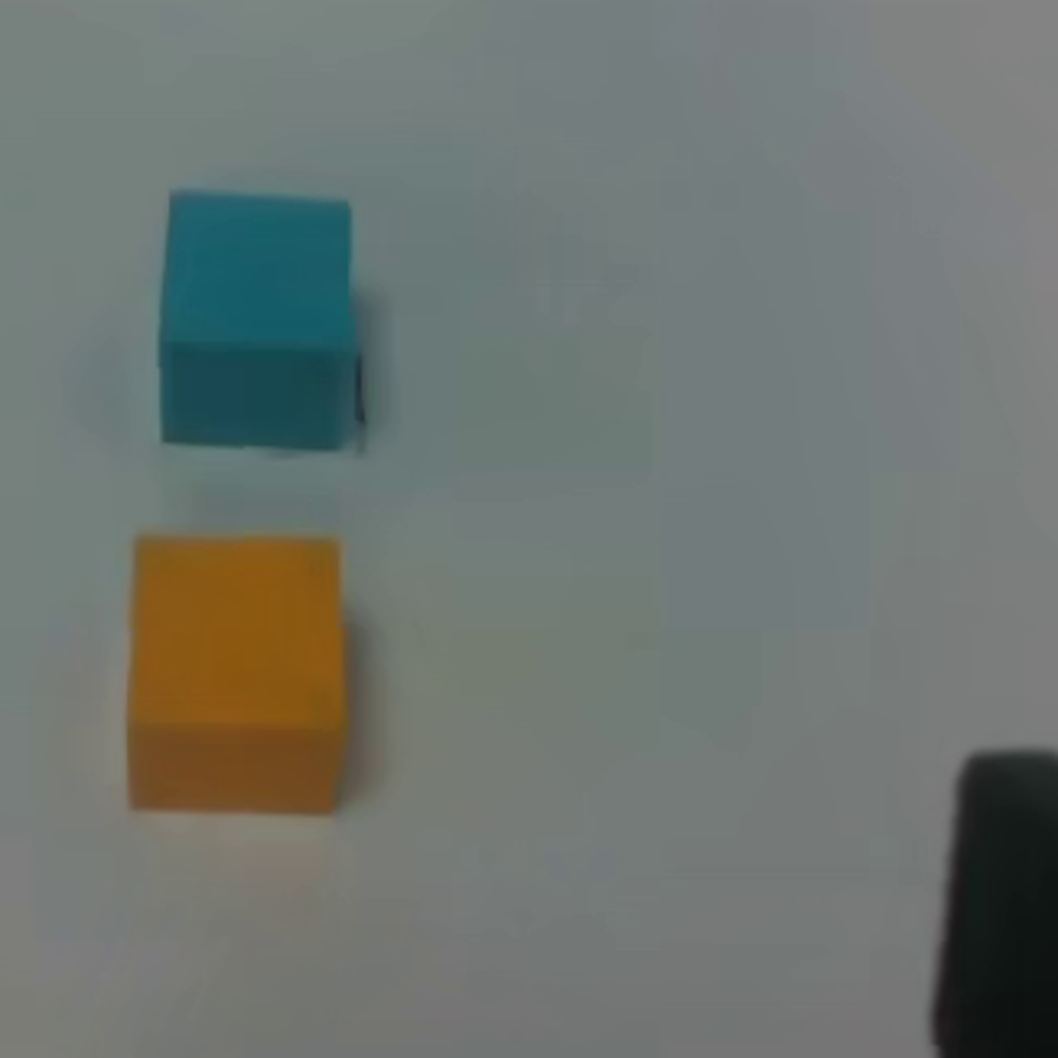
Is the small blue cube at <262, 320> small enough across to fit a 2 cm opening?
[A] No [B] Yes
A
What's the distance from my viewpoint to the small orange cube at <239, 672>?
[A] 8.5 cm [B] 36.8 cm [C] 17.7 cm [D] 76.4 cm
B
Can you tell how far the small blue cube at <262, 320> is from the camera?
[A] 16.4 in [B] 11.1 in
A
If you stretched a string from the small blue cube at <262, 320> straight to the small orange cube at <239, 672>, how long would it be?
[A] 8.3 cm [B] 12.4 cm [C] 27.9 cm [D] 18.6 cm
A
